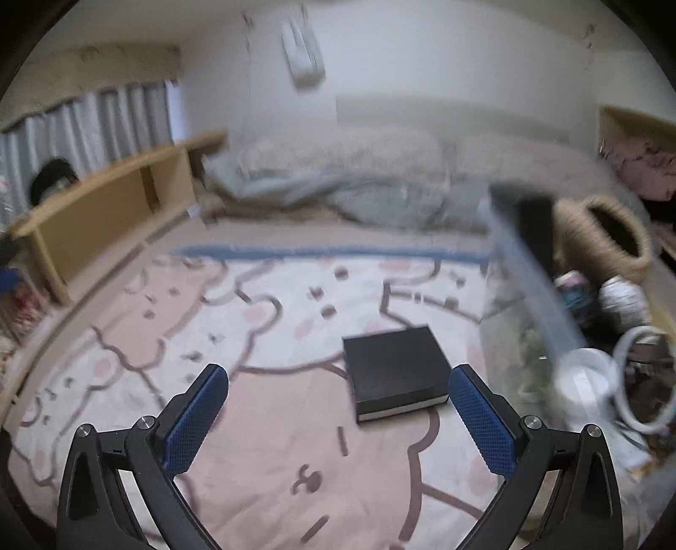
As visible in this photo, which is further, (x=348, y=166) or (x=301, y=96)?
(x=301, y=96)

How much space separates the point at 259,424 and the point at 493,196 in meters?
0.377

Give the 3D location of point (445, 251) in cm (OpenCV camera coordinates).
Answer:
(24.1, -9.1, 55.5)

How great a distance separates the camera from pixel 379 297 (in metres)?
0.432

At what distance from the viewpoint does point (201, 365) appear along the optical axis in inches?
13.62

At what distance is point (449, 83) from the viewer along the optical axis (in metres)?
0.778

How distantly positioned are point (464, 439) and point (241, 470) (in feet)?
0.811

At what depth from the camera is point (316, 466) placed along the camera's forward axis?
223 millimetres

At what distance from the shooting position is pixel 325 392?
0.302 metres

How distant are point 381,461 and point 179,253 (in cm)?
66.3

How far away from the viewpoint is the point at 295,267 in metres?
0.508

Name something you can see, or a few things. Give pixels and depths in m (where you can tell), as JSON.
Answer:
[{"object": "flat black box", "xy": [395, 372], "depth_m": 0.269}, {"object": "clear plastic bin", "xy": [532, 288]}, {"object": "small white cup", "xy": [585, 377]}, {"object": "woven straw basket", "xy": [608, 237]}]

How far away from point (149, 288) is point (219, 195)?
1.428 feet

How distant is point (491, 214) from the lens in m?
0.251

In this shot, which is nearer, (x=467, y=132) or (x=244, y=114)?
(x=467, y=132)

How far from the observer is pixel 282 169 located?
734 mm

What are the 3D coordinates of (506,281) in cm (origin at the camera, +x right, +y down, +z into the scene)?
(20.2, -1.1, 27.0)

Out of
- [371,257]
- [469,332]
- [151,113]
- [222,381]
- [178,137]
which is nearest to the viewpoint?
[222,381]
